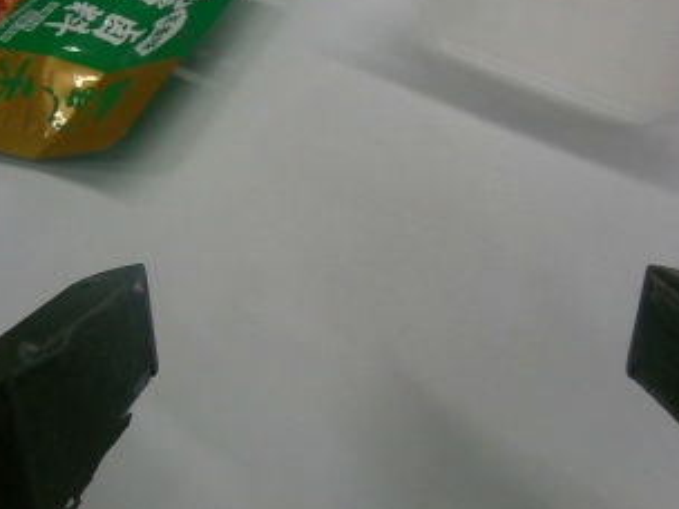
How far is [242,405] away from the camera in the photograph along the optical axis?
150 mm

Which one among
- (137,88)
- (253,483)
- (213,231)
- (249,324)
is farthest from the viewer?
(137,88)

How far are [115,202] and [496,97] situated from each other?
17.4 cm

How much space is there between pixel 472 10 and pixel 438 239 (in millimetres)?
120

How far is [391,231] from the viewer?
18.4cm

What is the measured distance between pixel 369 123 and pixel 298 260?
78 mm

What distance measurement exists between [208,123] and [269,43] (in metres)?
0.07

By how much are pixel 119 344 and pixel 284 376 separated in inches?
3.29

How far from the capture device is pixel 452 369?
0.15 meters

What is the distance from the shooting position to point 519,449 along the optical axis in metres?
0.14

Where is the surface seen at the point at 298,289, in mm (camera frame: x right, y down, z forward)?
(-15, 12, 172)

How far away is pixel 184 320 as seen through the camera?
0.17 meters

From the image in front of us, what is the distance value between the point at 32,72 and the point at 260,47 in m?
0.11

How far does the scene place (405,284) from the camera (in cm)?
17.0

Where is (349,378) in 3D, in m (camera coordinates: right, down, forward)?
(0.003, 0.039, 0.153)

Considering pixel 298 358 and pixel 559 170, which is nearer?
pixel 298 358

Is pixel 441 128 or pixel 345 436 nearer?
pixel 345 436

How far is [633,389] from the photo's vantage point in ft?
0.48

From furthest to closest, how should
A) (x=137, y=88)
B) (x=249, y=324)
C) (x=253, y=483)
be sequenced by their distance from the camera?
(x=137, y=88), (x=249, y=324), (x=253, y=483)

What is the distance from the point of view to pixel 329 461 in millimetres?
140

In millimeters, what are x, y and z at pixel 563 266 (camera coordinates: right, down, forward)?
(80, 4, 170)

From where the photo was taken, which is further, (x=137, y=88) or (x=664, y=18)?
(x=137, y=88)

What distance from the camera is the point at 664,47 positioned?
18.8 centimetres
